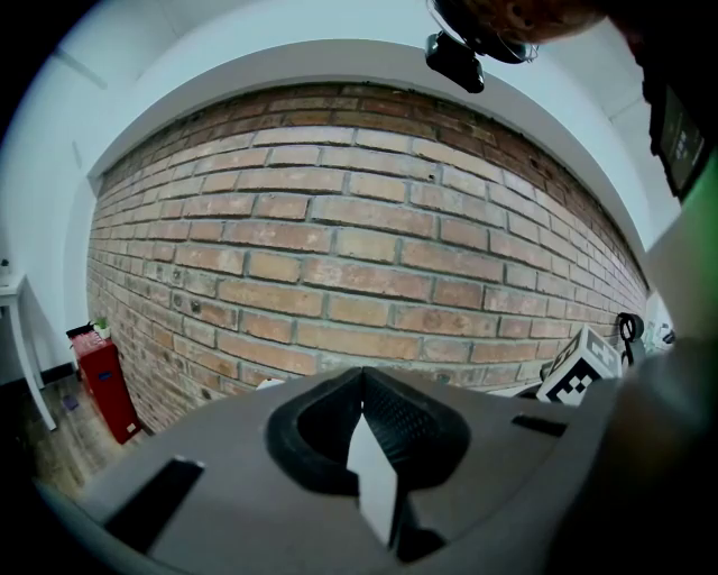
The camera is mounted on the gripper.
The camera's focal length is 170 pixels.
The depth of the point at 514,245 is 12 inches.
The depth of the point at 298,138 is 11 inches.
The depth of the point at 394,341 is 12 inches.
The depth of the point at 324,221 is 11 inches.
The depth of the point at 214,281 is 12 inches.
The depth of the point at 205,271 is 11 inches.
